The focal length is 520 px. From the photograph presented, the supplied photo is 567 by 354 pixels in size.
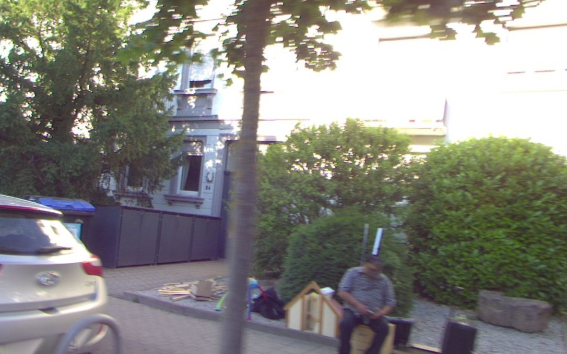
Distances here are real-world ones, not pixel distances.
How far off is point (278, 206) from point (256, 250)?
280 inches

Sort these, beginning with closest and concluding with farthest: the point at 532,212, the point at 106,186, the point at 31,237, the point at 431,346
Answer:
the point at 31,237 < the point at 431,346 < the point at 532,212 < the point at 106,186

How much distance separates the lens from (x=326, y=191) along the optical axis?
31.1ft

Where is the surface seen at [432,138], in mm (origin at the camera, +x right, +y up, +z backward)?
(3705, 902, -13808)

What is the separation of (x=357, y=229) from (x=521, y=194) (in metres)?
3.41

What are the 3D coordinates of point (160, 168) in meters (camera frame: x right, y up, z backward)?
(-3.33, 0.22, -13.66)

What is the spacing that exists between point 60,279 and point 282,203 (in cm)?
597

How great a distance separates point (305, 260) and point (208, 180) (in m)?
9.12

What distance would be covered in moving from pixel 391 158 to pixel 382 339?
14.8ft

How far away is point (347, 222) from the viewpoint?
26.3 ft

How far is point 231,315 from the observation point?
7.36m

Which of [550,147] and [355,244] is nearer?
[355,244]

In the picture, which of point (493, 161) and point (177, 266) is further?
point (177, 266)

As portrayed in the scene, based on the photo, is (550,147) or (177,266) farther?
(177,266)

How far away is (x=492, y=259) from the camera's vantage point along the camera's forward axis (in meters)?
9.55

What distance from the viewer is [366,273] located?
6.11m

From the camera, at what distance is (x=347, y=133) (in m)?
10.2

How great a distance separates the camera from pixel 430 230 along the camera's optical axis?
33.8 feet

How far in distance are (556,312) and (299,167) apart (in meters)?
5.58

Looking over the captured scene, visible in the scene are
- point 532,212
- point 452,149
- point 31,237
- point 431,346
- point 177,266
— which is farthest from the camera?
point 177,266

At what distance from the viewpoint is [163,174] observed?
13657mm

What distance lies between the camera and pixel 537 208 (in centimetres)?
957

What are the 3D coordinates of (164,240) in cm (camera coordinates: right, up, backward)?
(-302, -154, -1269)
